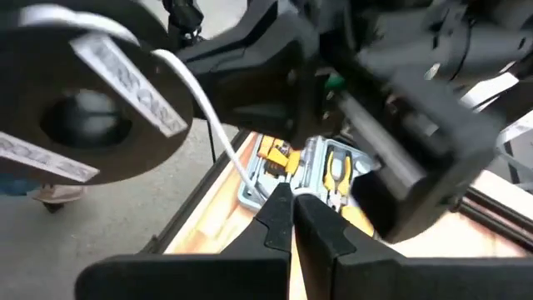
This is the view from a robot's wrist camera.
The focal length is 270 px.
- how long is the printed tag at (97, 49)
A rough figure will do. Tell me briefly.
- The actual length of the printed tag at (97, 49) is close to 4 cm.
